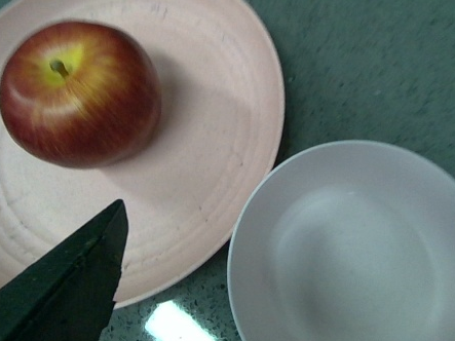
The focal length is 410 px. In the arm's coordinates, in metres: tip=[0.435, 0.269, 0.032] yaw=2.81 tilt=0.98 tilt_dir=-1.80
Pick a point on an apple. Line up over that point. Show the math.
Apple: at (81, 99)
Spot straight below the gripper: (302, 268)
Gap right in the picture ≈ -0.098 m
Gap up in the picture ≈ 0.068 m
Picture right, in the arm's axes = (cos(yaw), sin(yaw)) = (cos(2.81), sin(2.81)) = (-0.946, 0.326)
Picture up, in the arm's axes = (-sin(yaw), cos(yaw)) = (-0.326, -0.946)
Move = gap right × picture right + gap up × picture up = -0.098 × (-0.946, 0.326) + 0.068 × (-0.326, -0.946) = (0.071, -0.096) m
Target = tip + move = (0.435, 0.269) + (0.071, -0.096) = (0.506, 0.173) m
Length of the move = √(0.071² + (-0.096)²) = 0.119 m
Lined up before moving (within 0.02 m)? 0.119 ≥ 0.02, so no
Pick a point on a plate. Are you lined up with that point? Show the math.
Plate: at (1, 205)
Spot straight below the gripper: (302, 268)
Gap right in the picture ≈ -0.180 m
Gap up in the picture ≈ 0.034 m
Picture right, in the arm's axes = (cos(yaw), sin(yaw)) = (cos(2.81), sin(2.81)) = (-0.946, 0.326)
Picture up, in the arm's axes = (-sin(yaw), cos(yaw)) = (-0.326, -0.946)
Move = gap right × picture right + gap up × picture up = -0.180 × (-0.946, 0.326) + 0.034 × (-0.326, -0.946) = (0.159, -0.091) m
Target = tip + move = (0.435, 0.269) + (0.159, -0.091) = (0.594, 0.178) m
Length of the move = √(0.159² + (-0.091)²) = 0.183 m
Lined up (within 0.02 m)? 0.183 ≥ 0.02, so no
